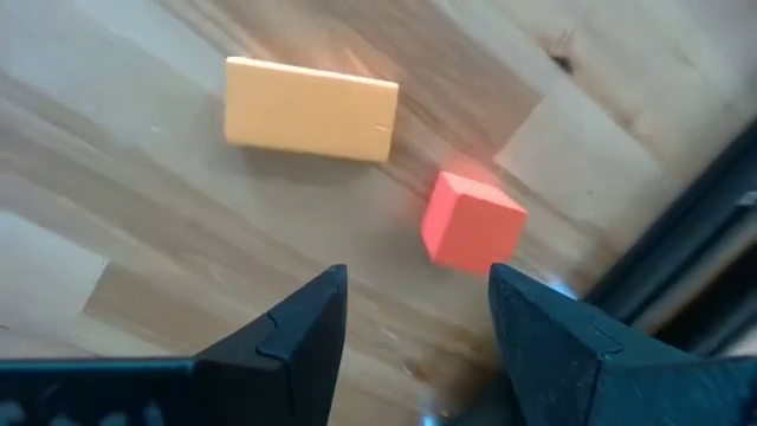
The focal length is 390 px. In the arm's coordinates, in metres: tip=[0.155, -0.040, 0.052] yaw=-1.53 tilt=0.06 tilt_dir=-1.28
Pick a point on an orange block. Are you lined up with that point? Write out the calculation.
Orange block: at (310, 109)
Where the gripper would land: (401, 203)
Offset right in the picture ≈ -0.035 m
Offset up in the picture ≈ 0.043 m
Picture right, in the arm's axes = (cos(yaw), sin(yaw)) = (cos(-1.53), sin(-1.53)) = (0.041, -0.999)
Picture up, in the arm's axes = (-sin(yaw), cos(yaw)) = (0.999, 0.041)
Move = offset right × picture right + offset up × picture up = -0.035 × (0.041, -0.999) + 0.043 × (0.999, 0.041) = (0.042, 0.037) m
Target = tip + move = (0.155, -0.040) + (0.042, 0.037) = (0.197, -0.003) m
Length of the move = √(0.042² + 0.037²) = 0.056 m
Lined up (within 0.02 m)? 0.056 ≥ 0.02, so no
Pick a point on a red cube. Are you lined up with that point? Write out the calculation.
Red cube: at (474, 221)
Where the gripper would land: (401, 203)
Offset right in the picture ≈ 0.025 m
Offset up in the picture ≈ 0.003 m
Picture right, in the arm's axes = (cos(yaw), sin(yaw)) = (cos(-1.53), sin(-1.53)) = (0.041, -0.999)
Picture up, in the arm's axes = (-sin(yaw), cos(yaw)) = (0.999, 0.041)
Move = offset right × picture right + offset up × picture up = 0.025 × (0.041, -0.999) + 0.003 × (0.999, 0.041) = (0.004, -0.025) m
Target = tip + move = (0.155, -0.040) + (0.004, -0.025) = (0.159, -0.065) m
Length of the move = √(0.004² + (-0.025)²) = 0.025 m
Lined up (within 0.02 m)? 0.025 ≥ 0.02, so no
